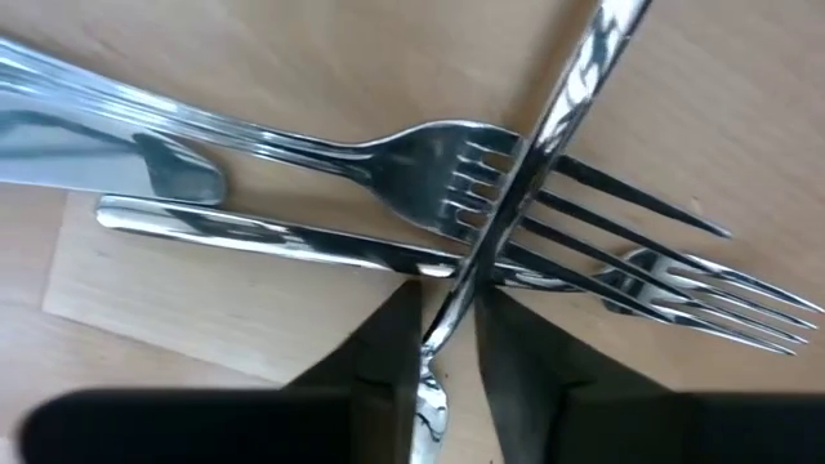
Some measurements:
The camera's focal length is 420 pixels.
- Which way would a fan aimed from the slim utensil handle at column 542, row 143 at the forks at column 415, row 173 push the air, right or left as seen by the camera?
Options: left | right
- left
- Does the right side of the frame lie nearer to the slim utensil handle at column 542, row 143 than the left side does?
Options: no | yes
- yes
